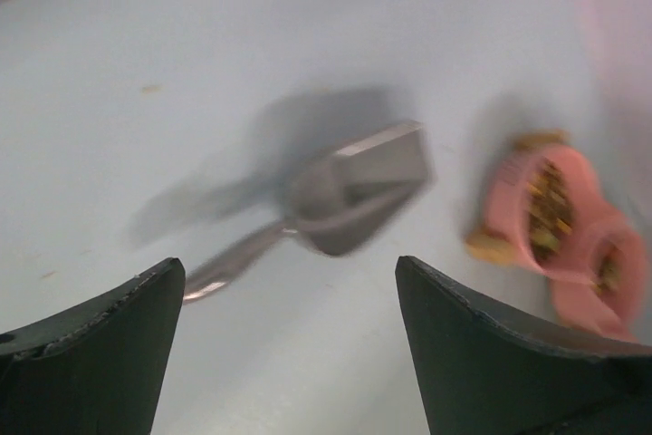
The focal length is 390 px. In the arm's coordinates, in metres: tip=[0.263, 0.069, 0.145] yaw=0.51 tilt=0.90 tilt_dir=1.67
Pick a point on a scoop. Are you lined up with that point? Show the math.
Scoop: at (357, 183)
Spot straight below the gripper: (203, 232)
Offset right in the picture ≈ 0.122 m
Offset up in the picture ≈ 0.034 m
Picture right, in the arm's axes = (cos(yaw), sin(yaw)) = (cos(0.51), sin(0.51)) = (0.873, 0.488)
Picture up, in the arm's axes = (-sin(yaw), cos(yaw)) = (-0.488, 0.873)
Move = offset right × picture right + offset up × picture up = 0.122 × (0.873, 0.488) + 0.034 × (-0.488, 0.873) = (0.090, 0.089) m
Target = tip + move = (0.263, 0.069) + (0.090, 0.089) = (0.353, 0.158) m
Length of the move = √(0.090² + 0.089²) = 0.127 m
Lined up (within 0.02 m)? 0.127 ≥ 0.02, so no
